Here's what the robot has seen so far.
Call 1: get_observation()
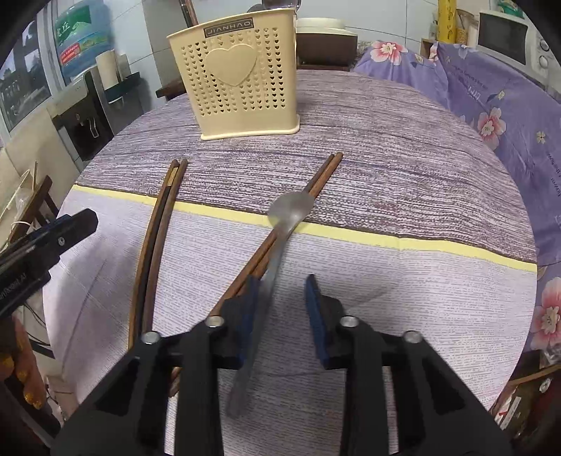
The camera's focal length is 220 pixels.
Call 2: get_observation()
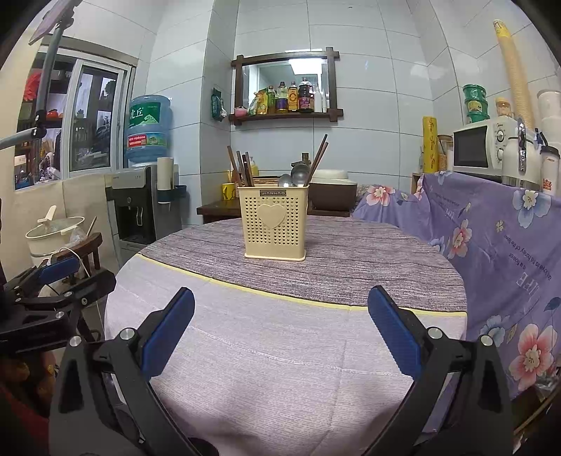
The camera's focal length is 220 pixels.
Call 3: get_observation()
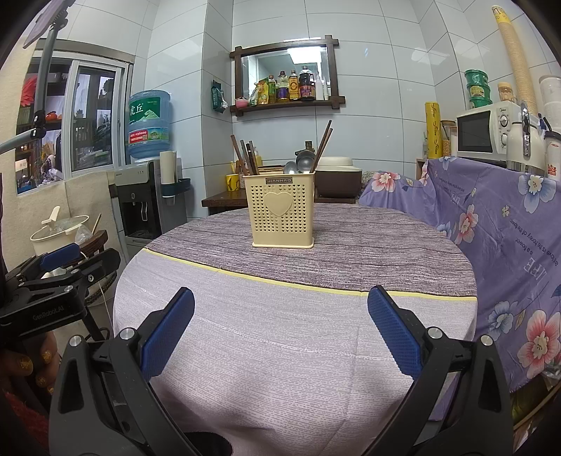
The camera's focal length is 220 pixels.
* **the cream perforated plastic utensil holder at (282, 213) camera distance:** 43.4 centimetres
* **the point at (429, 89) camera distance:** 101.3 centimetres
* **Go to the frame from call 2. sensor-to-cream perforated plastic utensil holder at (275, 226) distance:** 43.9 centimetres
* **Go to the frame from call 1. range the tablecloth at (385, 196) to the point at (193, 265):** 16.5 centimetres
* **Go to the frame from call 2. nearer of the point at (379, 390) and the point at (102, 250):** the point at (379, 390)
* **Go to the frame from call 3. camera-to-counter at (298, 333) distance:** 22.1 centimetres
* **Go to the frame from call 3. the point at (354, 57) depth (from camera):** 107.5 centimetres
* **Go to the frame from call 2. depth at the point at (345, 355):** 19.7 centimetres
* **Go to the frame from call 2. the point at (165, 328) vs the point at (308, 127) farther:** the point at (308, 127)
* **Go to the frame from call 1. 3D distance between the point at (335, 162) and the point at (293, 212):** 7.5 centimetres
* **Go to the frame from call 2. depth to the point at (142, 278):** 35.7 centimetres
